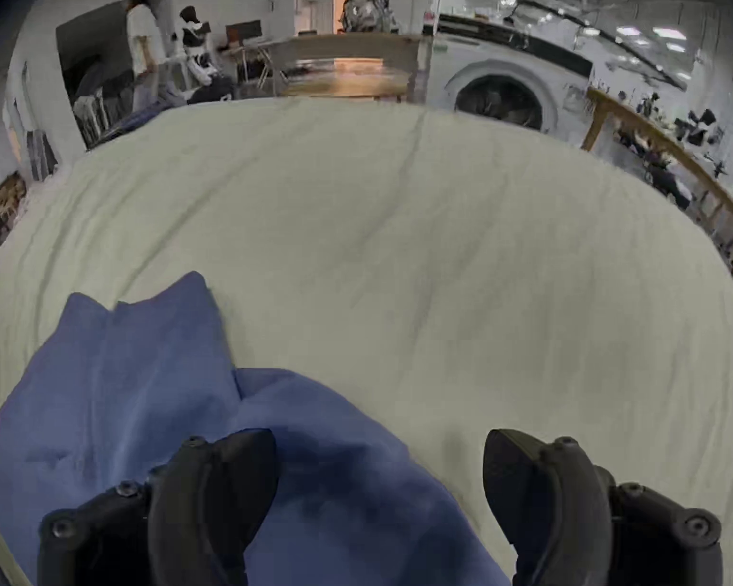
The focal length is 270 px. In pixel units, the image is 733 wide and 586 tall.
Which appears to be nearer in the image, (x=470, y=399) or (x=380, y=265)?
(x=470, y=399)

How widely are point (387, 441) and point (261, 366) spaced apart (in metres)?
0.083

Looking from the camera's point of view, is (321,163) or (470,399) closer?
(470,399)

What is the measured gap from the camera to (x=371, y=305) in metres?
0.167

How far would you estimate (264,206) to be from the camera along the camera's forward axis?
234 millimetres

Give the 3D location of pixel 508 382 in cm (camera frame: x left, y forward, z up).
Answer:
(-8.1, 13.5, -5.0)

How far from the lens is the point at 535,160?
321 millimetres

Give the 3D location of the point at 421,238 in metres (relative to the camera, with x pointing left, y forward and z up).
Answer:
(-0.042, 0.204, 0.043)

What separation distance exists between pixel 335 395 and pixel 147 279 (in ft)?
0.638

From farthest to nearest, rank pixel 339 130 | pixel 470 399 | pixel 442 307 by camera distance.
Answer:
pixel 339 130 > pixel 442 307 > pixel 470 399

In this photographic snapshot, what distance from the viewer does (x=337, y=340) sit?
0.502 ft

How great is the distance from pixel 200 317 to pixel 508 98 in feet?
3.809

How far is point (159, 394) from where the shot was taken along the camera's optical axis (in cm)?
11.8

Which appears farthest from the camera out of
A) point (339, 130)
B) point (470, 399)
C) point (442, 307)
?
point (339, 130)

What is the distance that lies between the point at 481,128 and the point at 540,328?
401 millimetres

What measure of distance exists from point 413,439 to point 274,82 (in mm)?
1769

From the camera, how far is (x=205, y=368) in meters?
0.133

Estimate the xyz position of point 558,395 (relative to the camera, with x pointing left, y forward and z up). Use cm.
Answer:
(-11.4, 12.7, -6.0)

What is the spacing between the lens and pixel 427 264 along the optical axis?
18.7cm

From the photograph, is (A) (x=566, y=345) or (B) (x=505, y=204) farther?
(B) (x=505, y=204)

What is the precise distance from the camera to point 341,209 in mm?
227

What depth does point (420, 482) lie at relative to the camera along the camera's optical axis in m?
0.088

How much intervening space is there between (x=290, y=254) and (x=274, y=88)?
162.8cm
